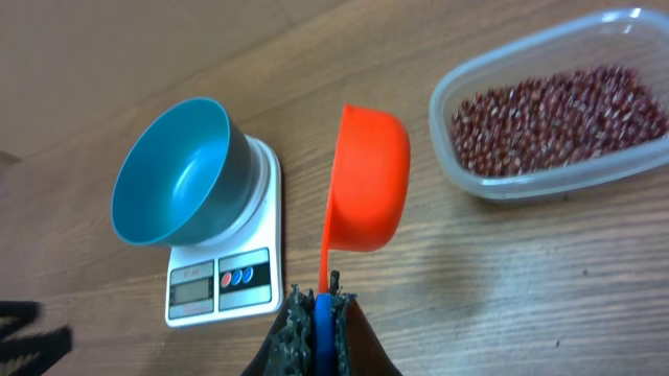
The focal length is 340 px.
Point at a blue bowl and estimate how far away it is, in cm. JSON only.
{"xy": [182, 188], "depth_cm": 42.2}
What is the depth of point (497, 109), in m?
0.271
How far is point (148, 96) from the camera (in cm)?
65.9
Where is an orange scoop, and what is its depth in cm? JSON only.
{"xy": [370, 165], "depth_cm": 12.3}
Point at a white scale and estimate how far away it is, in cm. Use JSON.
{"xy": [224, 271], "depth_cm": 36.2}
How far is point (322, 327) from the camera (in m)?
0.075
